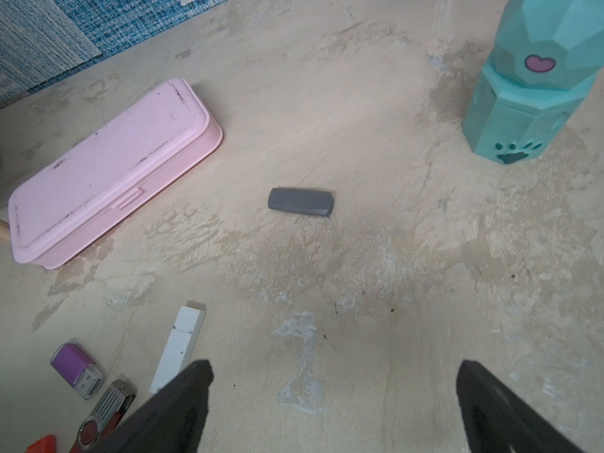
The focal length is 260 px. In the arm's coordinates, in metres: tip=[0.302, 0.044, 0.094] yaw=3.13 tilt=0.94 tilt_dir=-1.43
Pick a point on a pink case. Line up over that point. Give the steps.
Pink case: at (134, 156)
Going straight down, the gripper lands at: (361, 374)
Error right in the image: about -0.196 m
Error up in the image: about 0.162 m
Image right, in the arm's axes = (cos(yaw), sin(yaw)) = (cos(3.13), sin(3.13)) = (-1.000, 0.012)
Image up, in the arm's axes = (-sin(yaw), cos(yaw)) = (-0.012, -1.000)
Move = error right * image right + error up * image up = -0.196 * (-1.000, 0.012) + 0.162 * (-0.012, -1.000) = (0.194, -0.164) m
New position = tip + move = (0.302, 0.044) + (0.194, -0.164) = (0.496, -0.120) m
Distance to move = sqrt(0.194^2 + (-0.164)^2) = 0.254 m
Already lined up (within 0.02 m)? 0.254 >= 0.02, so no
